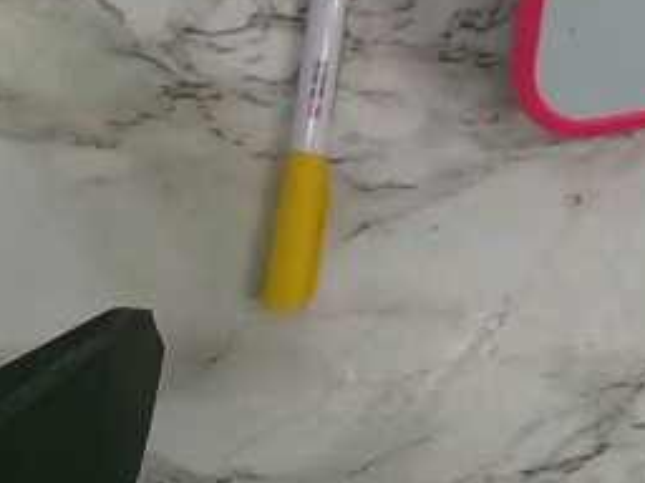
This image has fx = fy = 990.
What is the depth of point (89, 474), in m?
0.125
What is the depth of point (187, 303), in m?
0.258
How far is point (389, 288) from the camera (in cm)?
27.9
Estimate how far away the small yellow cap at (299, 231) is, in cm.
26.0
